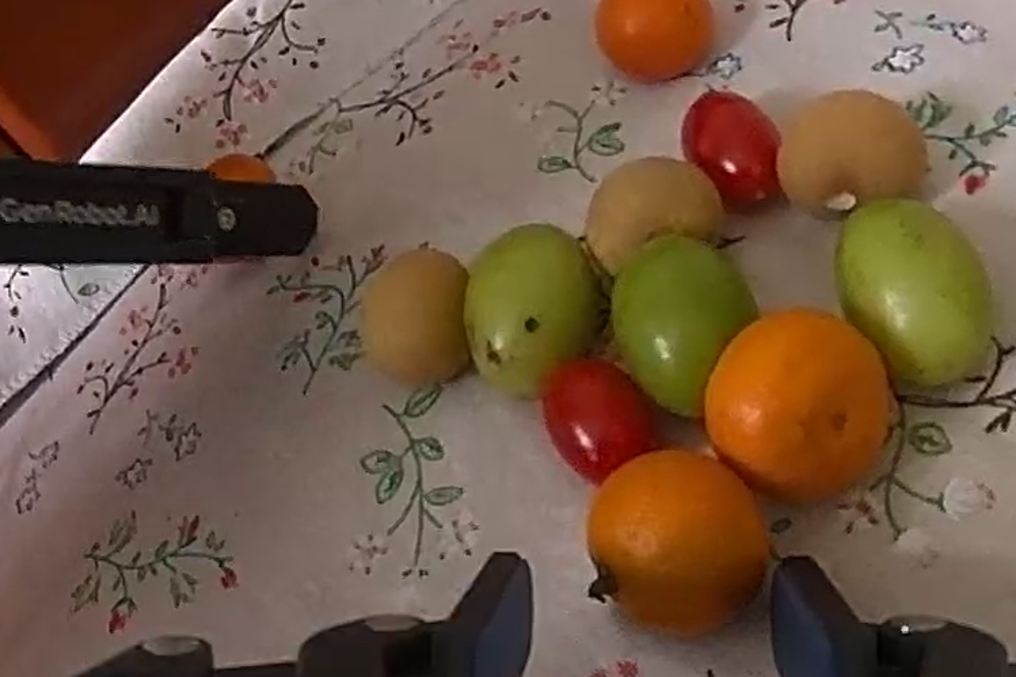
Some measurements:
Toward the orange located at (795,404), the green fruit located at (682,301) must move in the image in this vertical direction: down.
The floral cloth located at (185,448) is placed, relative to the orange located at (795,404), to the left in this shot.
Against the floral cloth located at (185,448), in depth from the camera, the orange located at (795,404) is closer.
